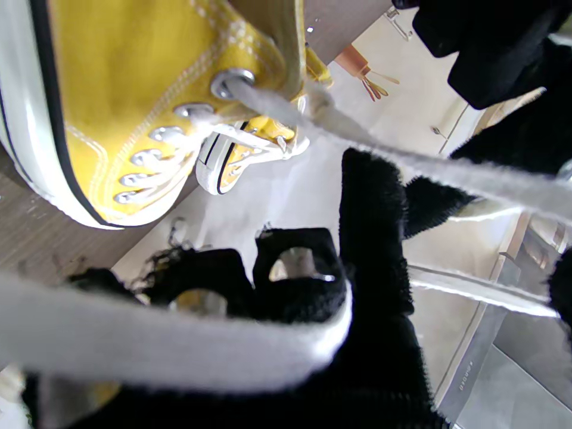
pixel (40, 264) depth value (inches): 10
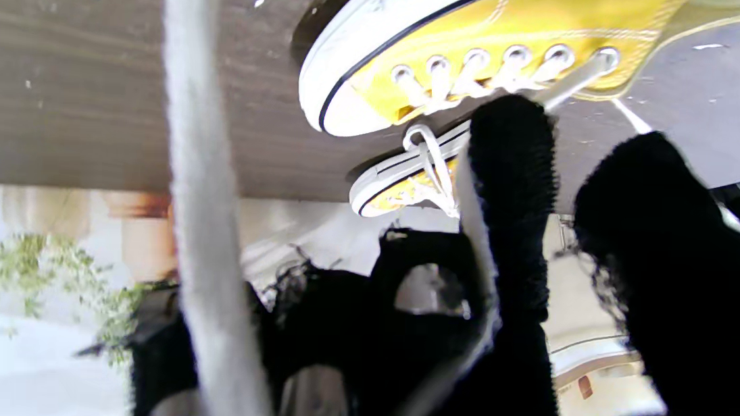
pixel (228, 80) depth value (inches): 9
